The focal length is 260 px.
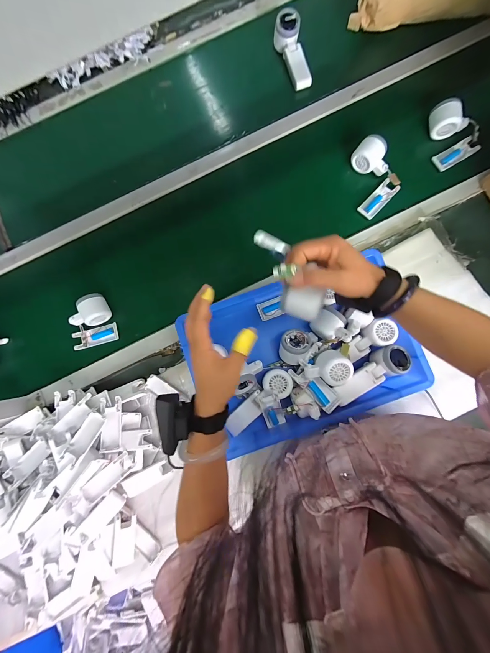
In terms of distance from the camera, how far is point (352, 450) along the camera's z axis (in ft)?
1.047

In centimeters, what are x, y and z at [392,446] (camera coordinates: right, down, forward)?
(16.9, 13.8, 29.9)

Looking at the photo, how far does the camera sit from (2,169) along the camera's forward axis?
635 mm

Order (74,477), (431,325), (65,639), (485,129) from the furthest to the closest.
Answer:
1. (65,639)
2. (485,129)
3. (74,477)
4. (431,325)

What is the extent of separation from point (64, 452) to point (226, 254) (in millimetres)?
655

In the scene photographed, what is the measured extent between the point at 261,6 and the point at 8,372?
1140 mm

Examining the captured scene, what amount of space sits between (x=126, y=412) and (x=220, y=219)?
60.7 cm

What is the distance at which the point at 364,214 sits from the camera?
0.600m

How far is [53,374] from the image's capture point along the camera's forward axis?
64.5cm

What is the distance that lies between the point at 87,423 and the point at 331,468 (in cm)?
46.9

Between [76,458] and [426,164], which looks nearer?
[76,458]

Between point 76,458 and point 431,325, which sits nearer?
point 431,325

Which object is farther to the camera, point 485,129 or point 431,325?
point 485,129

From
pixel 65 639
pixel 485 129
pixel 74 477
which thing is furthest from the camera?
pixel 65 639

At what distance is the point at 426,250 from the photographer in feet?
1.925

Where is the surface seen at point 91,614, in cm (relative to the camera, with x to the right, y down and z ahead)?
(-38.5, 72.4, 65.2)

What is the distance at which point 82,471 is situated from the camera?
19.45 inches

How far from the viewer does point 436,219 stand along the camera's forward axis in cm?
58.5

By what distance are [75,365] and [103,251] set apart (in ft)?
0.997

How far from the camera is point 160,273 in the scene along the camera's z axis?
79.1cm

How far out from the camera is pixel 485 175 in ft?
1.912

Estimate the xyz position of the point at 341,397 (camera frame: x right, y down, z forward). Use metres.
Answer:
(0.181, 0.133, 0.490)

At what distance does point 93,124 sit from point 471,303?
1001 millimetres
